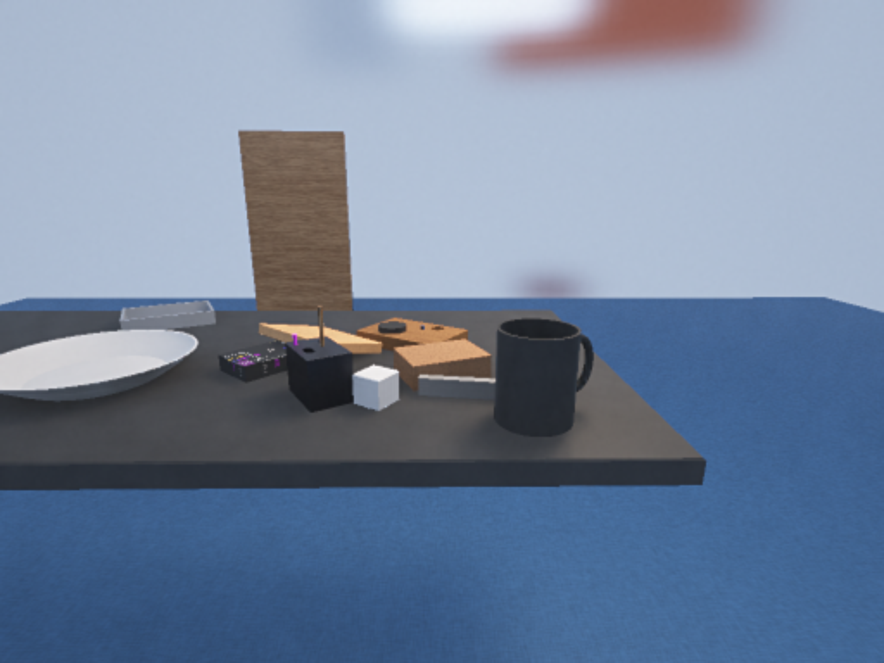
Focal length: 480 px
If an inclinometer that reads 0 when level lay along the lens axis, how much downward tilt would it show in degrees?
16°.

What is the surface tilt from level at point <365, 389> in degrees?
90°.

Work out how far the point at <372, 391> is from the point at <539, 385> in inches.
7.5 in.

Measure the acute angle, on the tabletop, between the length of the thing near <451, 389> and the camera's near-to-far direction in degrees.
82°.

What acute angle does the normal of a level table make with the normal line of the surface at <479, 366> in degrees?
89°.

